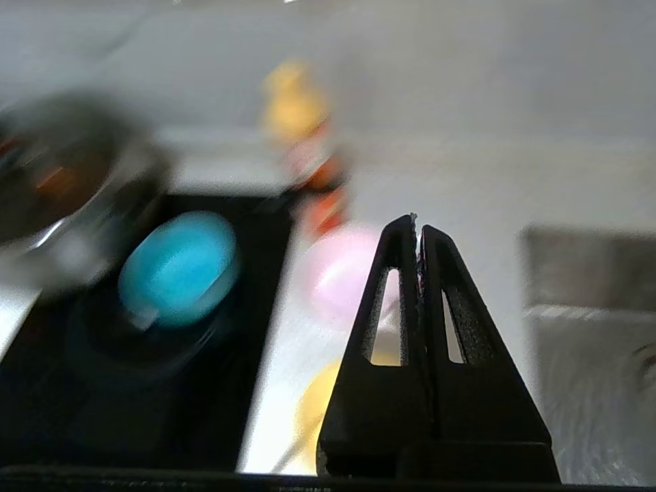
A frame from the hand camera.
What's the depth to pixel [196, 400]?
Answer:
about 20.0 in
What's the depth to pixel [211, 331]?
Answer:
about 21.7 in
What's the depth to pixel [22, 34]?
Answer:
about 25.9 in
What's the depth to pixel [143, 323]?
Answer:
about 22.5 in
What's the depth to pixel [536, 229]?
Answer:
about 21.5 in
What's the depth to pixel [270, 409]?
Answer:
about 19.3 in
